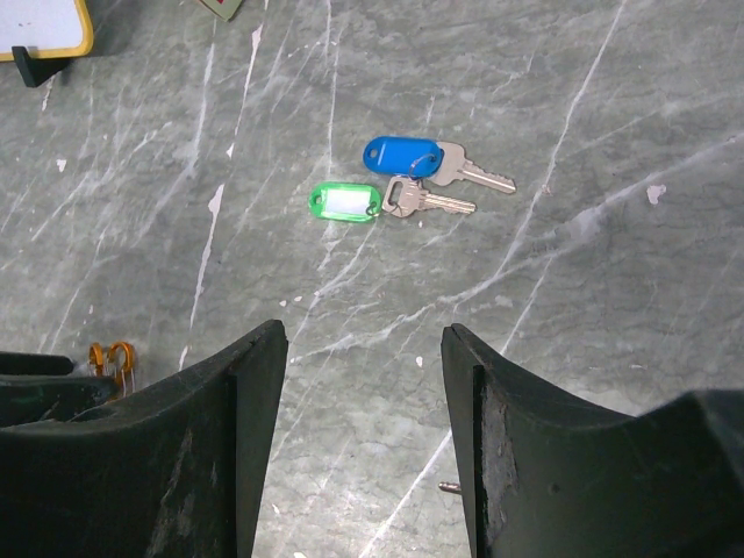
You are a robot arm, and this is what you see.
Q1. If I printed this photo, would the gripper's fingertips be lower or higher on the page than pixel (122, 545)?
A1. The gripper's fingertips are higher in the photo.

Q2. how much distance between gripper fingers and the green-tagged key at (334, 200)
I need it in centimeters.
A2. Close to 14.3 centimeters.

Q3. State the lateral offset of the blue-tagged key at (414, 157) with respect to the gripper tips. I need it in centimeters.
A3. It comes to 2.2 centimeters right.

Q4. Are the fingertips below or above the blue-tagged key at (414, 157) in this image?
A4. The fingertips appear below the blue-tagged key at (414, 157) in the image.

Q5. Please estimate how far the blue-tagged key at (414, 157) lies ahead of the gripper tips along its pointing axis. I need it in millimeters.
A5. Roughly 133 millimeters.

